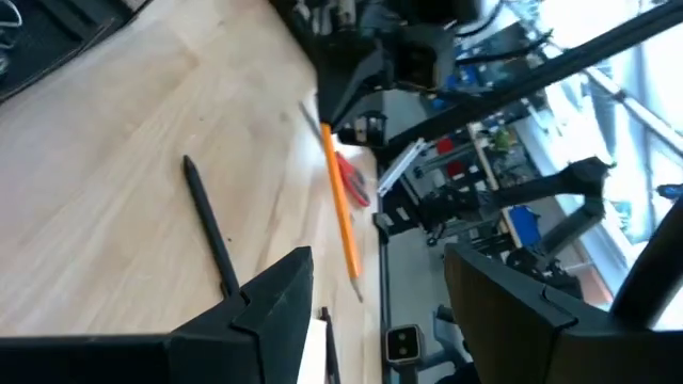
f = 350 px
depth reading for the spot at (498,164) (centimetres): 430
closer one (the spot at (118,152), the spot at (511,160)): spot at (118,152)
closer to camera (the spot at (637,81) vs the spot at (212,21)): spot at (212,21)
